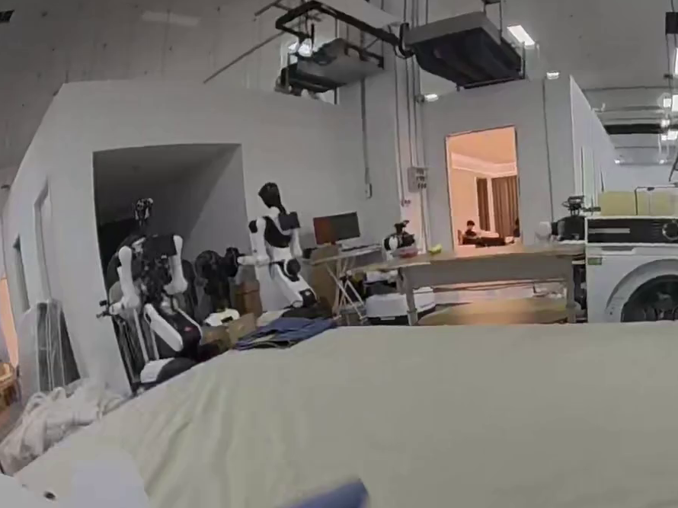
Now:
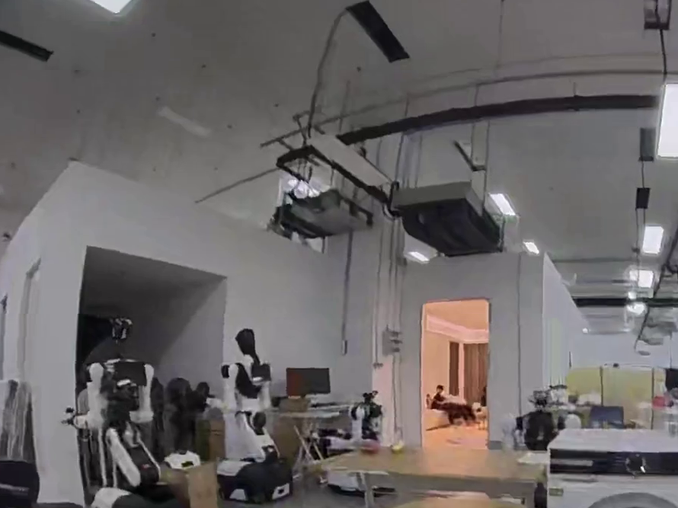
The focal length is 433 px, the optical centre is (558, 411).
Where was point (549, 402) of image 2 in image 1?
[584, 207]
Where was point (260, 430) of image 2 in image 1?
[295, 277]
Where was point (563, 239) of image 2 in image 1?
[589, 68]
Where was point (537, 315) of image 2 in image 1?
[566, 138]
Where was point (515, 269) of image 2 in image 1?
[540, 94]
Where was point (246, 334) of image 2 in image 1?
[269, 188]
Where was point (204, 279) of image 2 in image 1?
[218, 152]
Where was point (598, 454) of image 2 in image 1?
[635, 222]
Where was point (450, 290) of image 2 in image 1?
[473, 121]
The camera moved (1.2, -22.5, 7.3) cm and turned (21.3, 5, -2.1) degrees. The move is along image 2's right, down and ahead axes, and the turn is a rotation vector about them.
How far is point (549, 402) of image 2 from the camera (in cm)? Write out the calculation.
Match in image 1: (584, 207)
Lens distortion: too large to triangulate
Depth ≈ 302.7 cm
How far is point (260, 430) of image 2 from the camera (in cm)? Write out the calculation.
Match in image 1: (295, 277)
Lens distortion: too large to triangulate
Depth ≈ 332.1 cm
